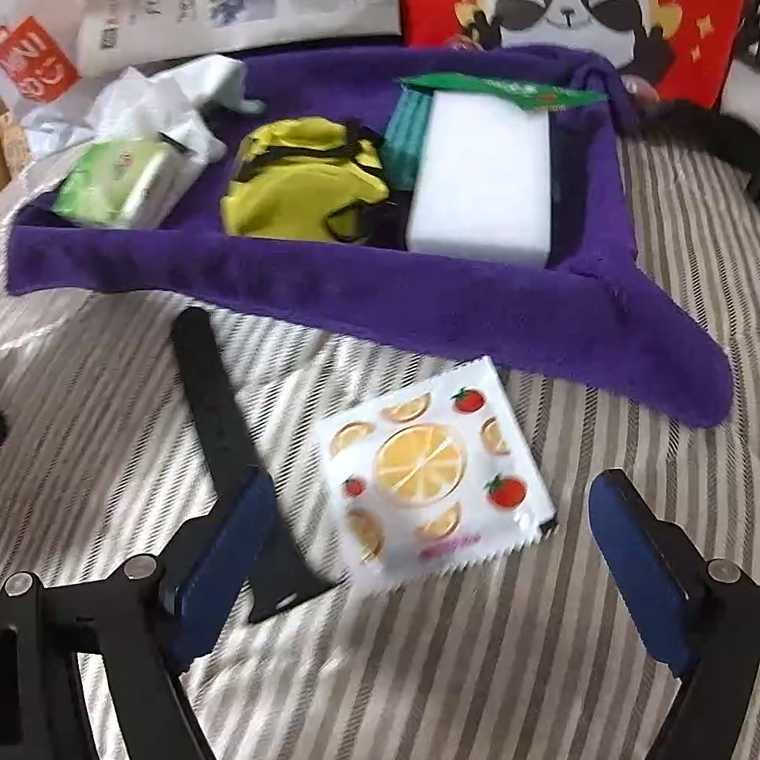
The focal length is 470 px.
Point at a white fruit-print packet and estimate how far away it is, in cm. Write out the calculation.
Location: (428, 470)
Edges: (334, 516), (526, 443)
Size in the image = √((526 - 334)² + (516 - 443)²) = 205 px
Real size ≈ 6.6 cm
Distance = focal length · real size / size in the image = 470 · 6.6 / 205 = 15.1 cm
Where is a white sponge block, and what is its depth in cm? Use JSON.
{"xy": [483, 169], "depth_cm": 16.8}
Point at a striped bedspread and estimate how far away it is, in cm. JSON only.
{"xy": [504, 686], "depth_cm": 10.5}
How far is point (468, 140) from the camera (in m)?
0.173
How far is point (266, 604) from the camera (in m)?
0.121
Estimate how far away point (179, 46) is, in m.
0.275
